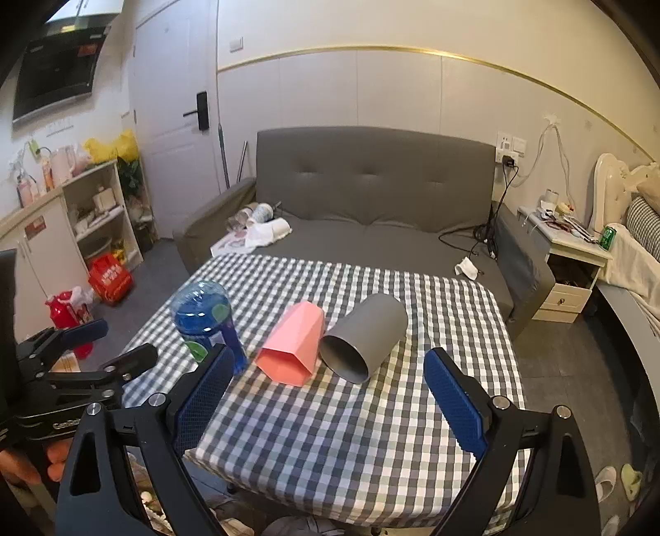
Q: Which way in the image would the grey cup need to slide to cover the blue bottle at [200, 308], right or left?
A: left
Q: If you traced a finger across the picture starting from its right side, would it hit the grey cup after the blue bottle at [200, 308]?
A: no
